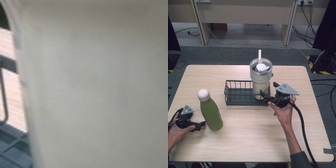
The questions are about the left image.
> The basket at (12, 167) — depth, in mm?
260 mm.
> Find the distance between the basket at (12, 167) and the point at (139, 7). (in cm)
20.5 cm.
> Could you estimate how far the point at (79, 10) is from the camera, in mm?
87 mm.
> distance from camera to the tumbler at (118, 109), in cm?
10.2 cm.
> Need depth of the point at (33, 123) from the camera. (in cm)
12.8 cm.
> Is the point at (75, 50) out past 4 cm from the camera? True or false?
True.
